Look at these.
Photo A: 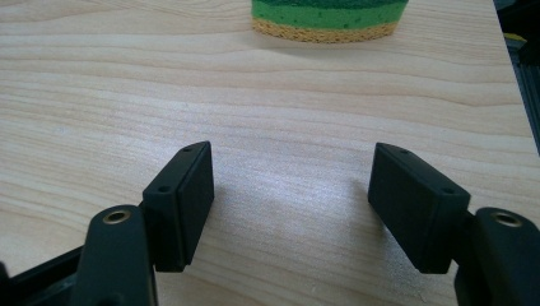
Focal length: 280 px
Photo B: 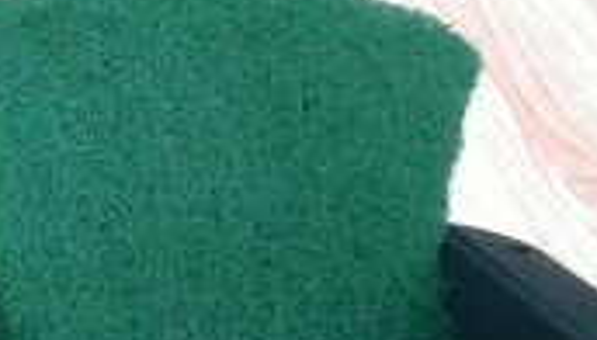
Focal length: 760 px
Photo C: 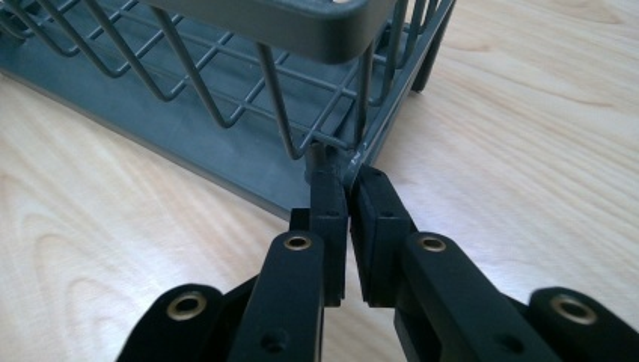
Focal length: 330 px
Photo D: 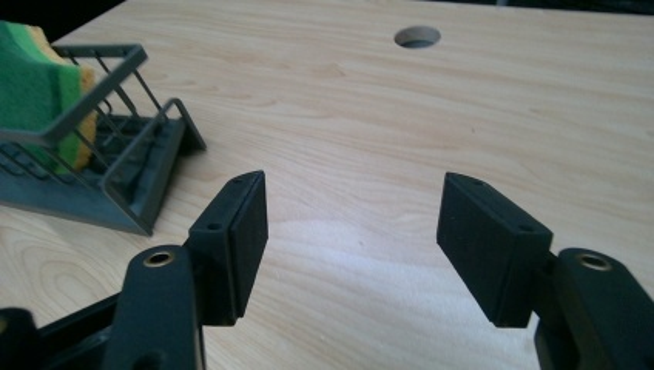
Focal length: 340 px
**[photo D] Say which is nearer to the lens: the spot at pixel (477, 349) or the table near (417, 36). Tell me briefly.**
The spot at pixel (477, 349).

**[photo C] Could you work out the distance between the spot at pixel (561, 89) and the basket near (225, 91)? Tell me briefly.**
roughly 16.8 cm

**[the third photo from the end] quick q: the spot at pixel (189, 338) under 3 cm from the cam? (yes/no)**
no

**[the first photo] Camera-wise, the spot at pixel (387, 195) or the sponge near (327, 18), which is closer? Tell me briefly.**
The spot at pixel (387, 195), I think.

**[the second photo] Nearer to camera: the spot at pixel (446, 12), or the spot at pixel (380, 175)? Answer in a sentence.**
The spot at pixel (380, 175) is nearer the lens.

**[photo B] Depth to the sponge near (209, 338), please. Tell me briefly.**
Roughly 8.3 cm.

